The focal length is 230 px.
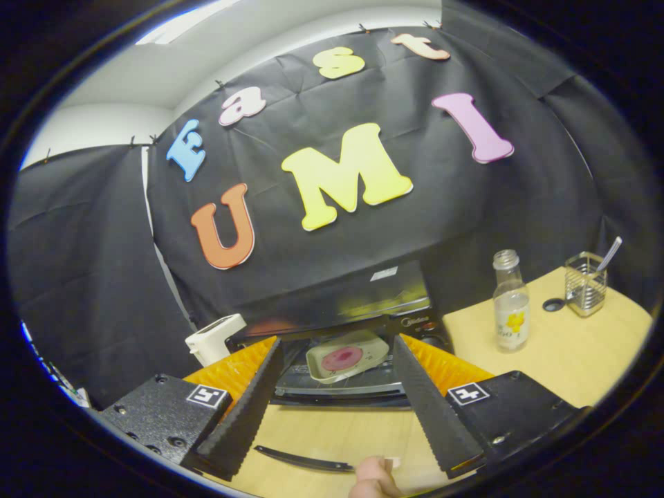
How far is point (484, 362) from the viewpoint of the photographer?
0.268 m

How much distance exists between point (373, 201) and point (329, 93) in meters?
0.497

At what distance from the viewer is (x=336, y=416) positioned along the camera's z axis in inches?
10.39

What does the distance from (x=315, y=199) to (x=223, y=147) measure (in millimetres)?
499

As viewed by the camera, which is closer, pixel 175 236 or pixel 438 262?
pixel 438 262

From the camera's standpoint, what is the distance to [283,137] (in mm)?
675

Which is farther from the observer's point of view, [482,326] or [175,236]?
[175,236]

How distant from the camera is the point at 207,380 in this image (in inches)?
3.07

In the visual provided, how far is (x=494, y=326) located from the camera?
0.357 meters

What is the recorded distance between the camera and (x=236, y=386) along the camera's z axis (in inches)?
3.08

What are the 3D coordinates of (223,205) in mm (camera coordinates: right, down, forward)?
(-409, -187, 765)

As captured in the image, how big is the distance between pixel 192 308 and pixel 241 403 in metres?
1.061

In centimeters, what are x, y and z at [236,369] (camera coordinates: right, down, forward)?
(-5.2, 7.3, 9.6)

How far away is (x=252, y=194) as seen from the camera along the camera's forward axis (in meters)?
0.724

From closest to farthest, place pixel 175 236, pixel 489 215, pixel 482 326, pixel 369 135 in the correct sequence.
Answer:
pixel 482 326 → pixel 489 215 → pixel 369 135 → pixel 175 236

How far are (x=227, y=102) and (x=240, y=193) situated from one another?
1.837 ft

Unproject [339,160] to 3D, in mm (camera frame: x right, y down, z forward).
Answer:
(22, -302, 630)

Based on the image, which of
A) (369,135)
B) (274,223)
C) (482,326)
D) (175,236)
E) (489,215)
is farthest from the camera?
(175,236)

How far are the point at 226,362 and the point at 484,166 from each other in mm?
711

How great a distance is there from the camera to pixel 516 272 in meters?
0.241

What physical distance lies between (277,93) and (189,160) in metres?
0.516

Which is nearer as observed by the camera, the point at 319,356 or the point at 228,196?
the point at 319,356

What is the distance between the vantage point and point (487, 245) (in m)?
0.511
